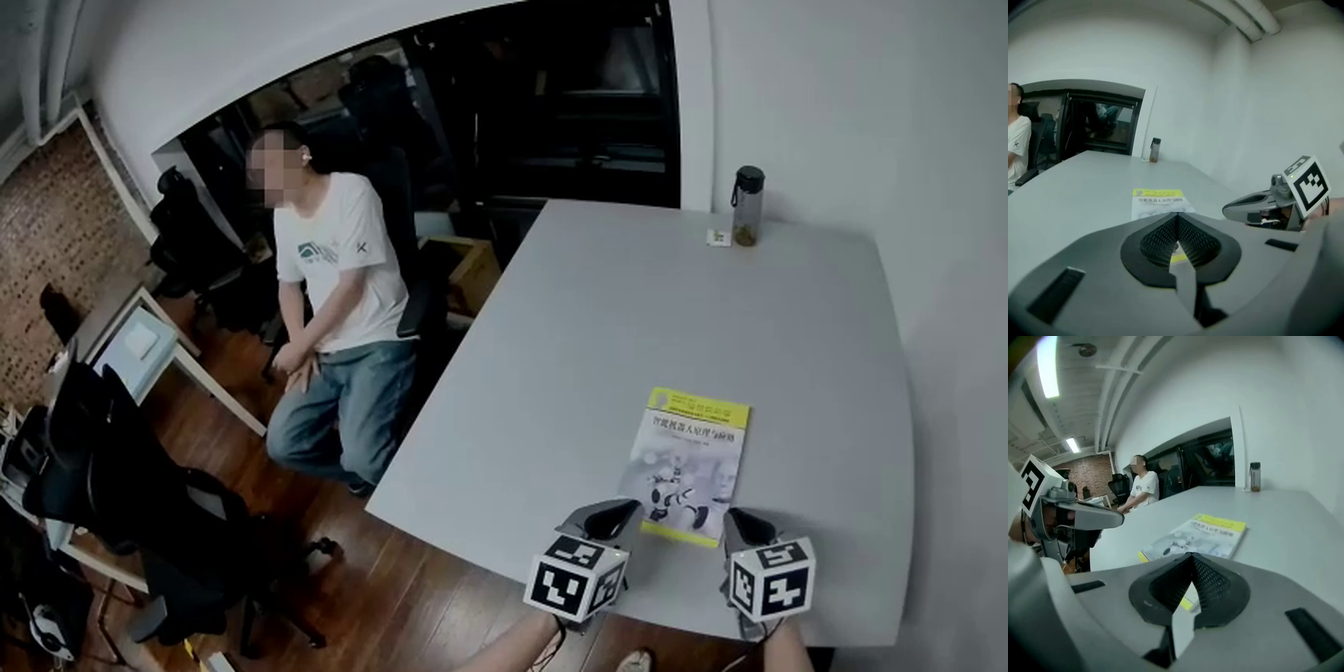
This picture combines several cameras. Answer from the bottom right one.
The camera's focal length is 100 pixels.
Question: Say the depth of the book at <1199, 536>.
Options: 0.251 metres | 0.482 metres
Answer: 0.251 metres

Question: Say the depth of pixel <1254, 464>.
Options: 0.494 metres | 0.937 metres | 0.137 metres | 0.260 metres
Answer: 0.494 metres

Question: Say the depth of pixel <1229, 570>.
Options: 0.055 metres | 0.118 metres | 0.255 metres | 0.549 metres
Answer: 0.055 metres

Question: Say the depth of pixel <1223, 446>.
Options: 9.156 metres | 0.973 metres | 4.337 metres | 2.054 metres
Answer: 0.973 metres

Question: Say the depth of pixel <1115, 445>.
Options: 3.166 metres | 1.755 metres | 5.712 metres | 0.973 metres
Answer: 3.166 metres

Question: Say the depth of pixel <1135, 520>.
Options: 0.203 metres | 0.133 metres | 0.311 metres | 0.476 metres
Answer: 0.476 metres

